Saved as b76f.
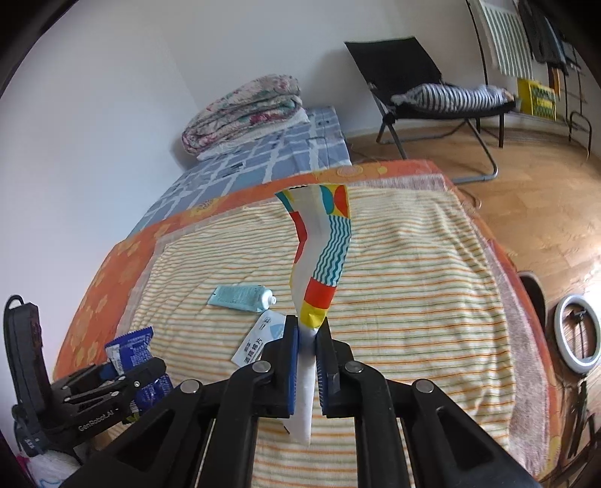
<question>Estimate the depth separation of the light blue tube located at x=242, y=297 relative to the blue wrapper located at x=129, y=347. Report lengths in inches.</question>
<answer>5 inches</answer>
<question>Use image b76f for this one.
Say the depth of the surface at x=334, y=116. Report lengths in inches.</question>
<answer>42 inches</answer>
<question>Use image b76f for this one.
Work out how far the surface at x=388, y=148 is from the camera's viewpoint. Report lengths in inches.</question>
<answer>49 inches</answer>
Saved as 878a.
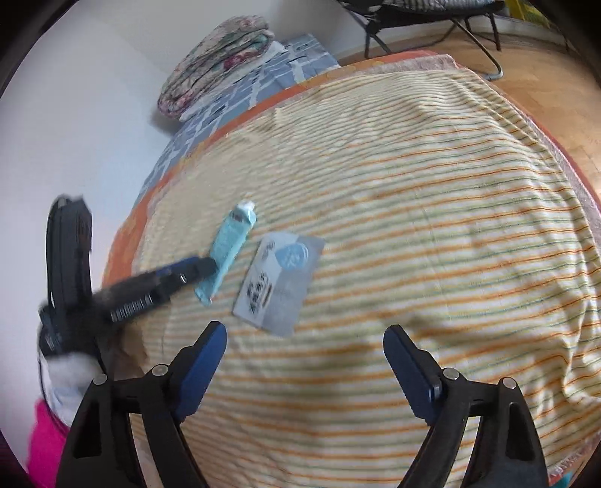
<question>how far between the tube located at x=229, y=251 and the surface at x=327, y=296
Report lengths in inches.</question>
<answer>4 inches</answer>
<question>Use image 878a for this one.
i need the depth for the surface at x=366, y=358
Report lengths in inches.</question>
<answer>5 inches</answer>
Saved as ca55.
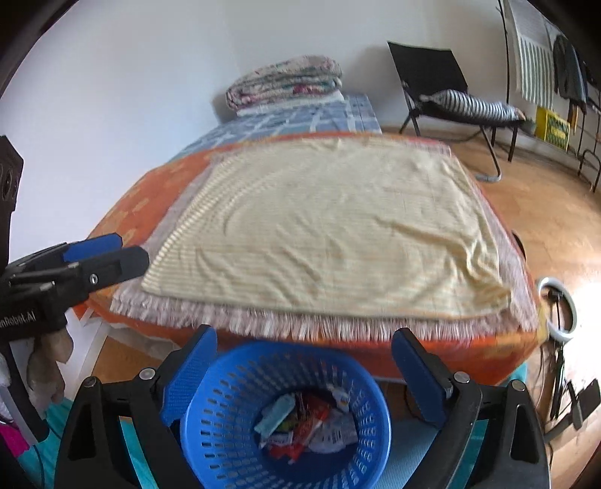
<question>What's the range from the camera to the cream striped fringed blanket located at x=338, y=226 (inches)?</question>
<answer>13 inches</answer>
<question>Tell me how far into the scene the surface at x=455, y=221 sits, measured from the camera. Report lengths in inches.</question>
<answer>12 inches</answer>
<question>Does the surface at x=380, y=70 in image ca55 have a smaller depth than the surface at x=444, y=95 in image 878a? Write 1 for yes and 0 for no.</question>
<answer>0</answer>
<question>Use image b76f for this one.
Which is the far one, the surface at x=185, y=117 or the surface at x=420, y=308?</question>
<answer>The surface at x=185, y=117</answer>
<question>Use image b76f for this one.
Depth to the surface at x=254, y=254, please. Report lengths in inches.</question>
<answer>14 inches</answer>
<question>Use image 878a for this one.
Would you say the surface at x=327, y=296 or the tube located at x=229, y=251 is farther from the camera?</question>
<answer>The tube located at x=229, y=251</answer>
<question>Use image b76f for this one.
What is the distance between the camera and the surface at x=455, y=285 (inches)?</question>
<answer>9 inches</answer>
